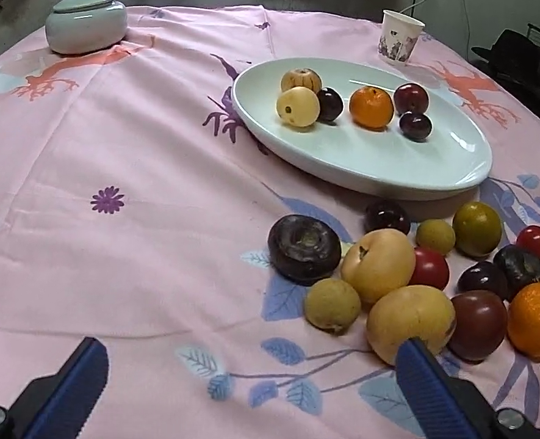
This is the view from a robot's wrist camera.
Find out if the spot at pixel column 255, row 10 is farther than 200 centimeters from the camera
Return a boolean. false
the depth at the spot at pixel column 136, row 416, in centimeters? 14 centimeters
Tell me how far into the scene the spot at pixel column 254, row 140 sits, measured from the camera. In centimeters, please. 31 centimeters
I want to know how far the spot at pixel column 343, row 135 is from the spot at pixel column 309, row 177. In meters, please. 0.09 meters
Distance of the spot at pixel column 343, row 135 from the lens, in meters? 0.34 meters
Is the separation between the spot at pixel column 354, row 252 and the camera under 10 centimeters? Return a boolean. false
